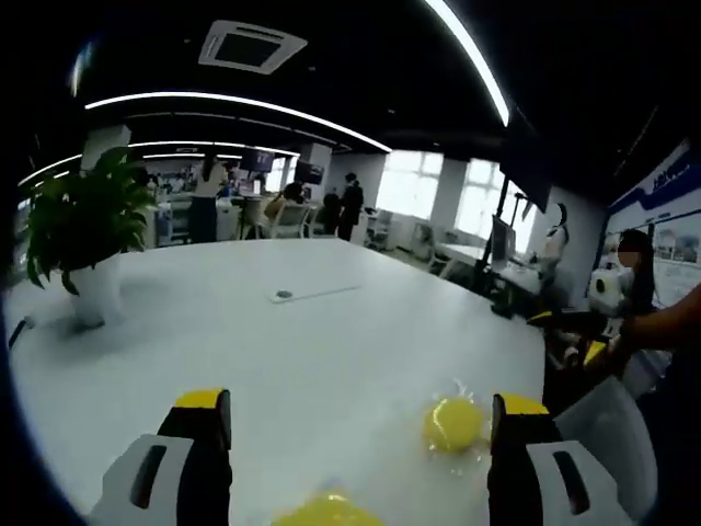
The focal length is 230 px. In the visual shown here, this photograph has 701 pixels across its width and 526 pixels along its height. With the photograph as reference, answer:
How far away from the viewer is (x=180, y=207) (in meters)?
2.007

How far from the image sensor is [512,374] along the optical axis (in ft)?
1.277

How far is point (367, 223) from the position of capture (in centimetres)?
407.0

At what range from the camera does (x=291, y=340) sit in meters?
0.386

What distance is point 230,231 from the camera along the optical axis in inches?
101.94

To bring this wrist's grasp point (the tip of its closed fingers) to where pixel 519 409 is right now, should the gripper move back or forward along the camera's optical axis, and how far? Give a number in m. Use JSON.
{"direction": "back", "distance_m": 0.050}

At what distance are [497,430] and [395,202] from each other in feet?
16.840

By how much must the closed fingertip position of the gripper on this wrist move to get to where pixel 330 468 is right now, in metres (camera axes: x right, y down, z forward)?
(-0.030, 0.145, 0.060)

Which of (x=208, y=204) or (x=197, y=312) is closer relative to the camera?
(x=197, y=312)

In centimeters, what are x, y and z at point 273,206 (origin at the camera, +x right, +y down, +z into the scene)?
(-96.3, -82.4, 230.5)

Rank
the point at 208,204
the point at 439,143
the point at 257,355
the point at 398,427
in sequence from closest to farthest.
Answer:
the point at 398,427 → the point at 257,355 → the point at 208,204 → the point at 439,143

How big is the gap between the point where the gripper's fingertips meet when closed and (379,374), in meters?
0.248

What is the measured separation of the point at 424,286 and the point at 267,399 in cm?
67.3

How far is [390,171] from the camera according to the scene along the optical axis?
4848mm

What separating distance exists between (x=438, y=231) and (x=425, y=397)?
3.954m

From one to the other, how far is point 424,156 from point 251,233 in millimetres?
3826

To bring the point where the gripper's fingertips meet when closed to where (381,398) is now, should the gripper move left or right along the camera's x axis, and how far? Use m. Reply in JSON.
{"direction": "right", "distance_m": 0.031}

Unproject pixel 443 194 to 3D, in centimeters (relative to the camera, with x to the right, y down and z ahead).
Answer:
(160.8, -173.4, 415.9)

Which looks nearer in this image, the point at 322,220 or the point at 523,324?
the point at 523,324

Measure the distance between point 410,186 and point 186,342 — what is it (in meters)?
4.972

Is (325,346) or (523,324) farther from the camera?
(523,324)

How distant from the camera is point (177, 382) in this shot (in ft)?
0.714

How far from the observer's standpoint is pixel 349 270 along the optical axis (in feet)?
2.690

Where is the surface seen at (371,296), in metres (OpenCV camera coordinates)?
(0.028, 0.039, 0.638)

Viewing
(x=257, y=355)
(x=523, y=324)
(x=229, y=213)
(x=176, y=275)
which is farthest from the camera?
(x=229, y=213)

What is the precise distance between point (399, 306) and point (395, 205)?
15.093 feet

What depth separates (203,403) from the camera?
0.237 feet
